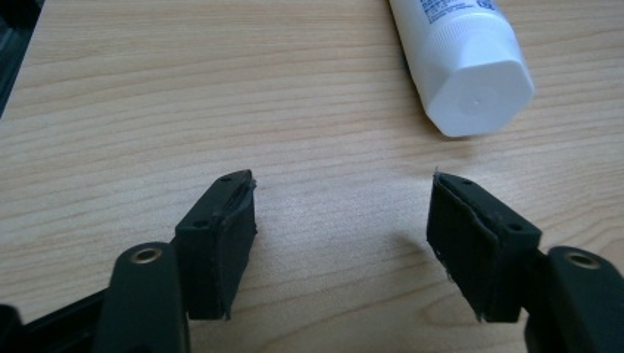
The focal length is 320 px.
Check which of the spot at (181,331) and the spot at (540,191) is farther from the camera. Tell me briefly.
The spot at (540,191).
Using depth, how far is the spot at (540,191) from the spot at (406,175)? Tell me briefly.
I get 5.5 cm.
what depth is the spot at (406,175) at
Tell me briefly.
Approximately 12.6 cm.
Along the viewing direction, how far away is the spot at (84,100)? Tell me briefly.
I'd say 13.1 cm.
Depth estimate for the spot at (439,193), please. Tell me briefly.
That's 8.9 cm.
